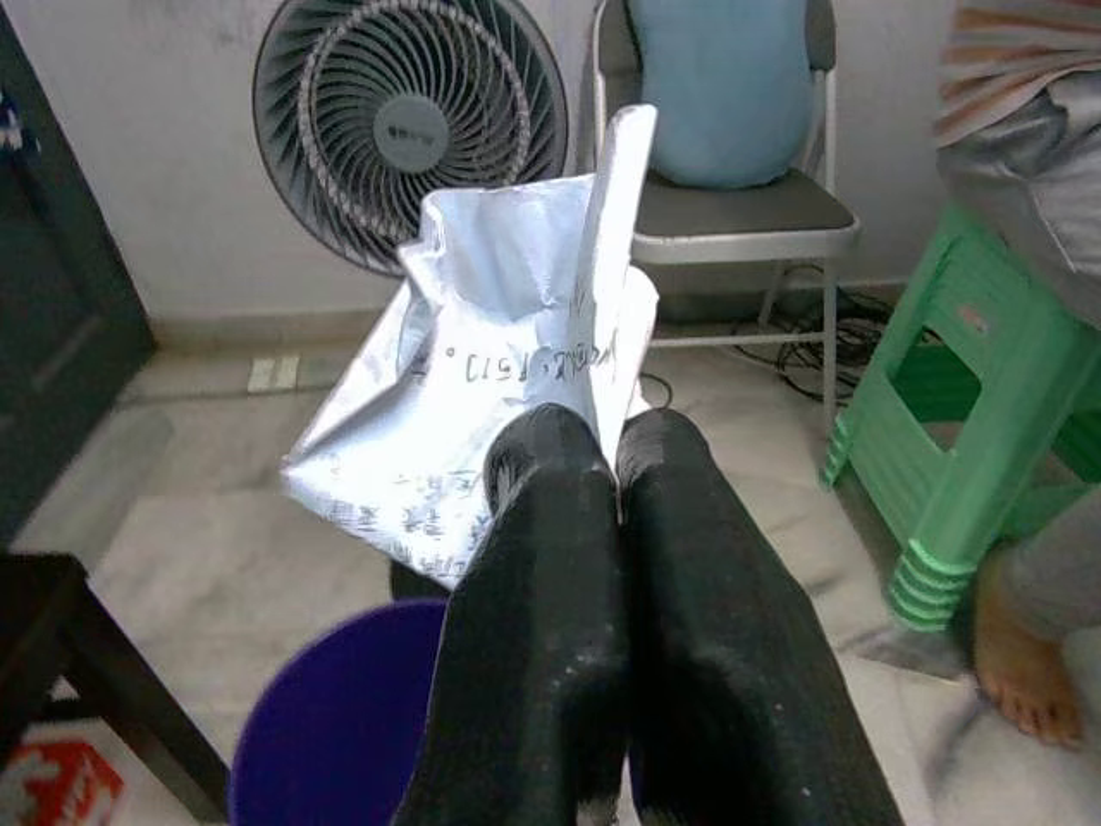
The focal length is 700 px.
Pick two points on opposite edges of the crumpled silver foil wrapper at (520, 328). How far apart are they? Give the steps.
Physical size ≈ 8.1 cm
Edges: (398, 560), (639, 105)
Size in pixels = √((639 - 398)² + (560 - 105)²) = 515 px
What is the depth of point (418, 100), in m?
0.56
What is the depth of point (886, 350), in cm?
97.8
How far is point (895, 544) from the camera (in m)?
1.04
